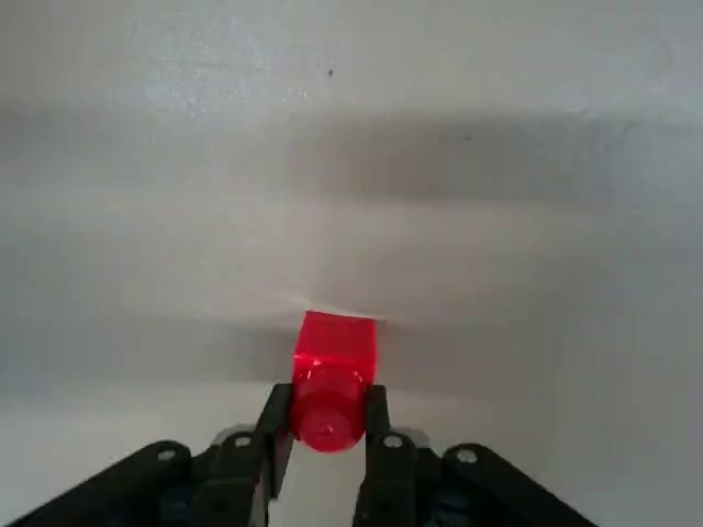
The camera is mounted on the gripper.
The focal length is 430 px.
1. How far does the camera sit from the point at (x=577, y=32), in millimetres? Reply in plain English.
The point at (x=577, y=32) sits about 149mm away.
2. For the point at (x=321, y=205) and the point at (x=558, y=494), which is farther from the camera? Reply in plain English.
The farther one is the point at (x=558, y=494).
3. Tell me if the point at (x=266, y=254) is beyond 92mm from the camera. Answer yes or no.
yes
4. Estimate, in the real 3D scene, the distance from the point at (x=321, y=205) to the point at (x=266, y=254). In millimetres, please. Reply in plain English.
That's roughly 31mm.
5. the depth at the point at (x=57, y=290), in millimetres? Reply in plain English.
That's 186mm.
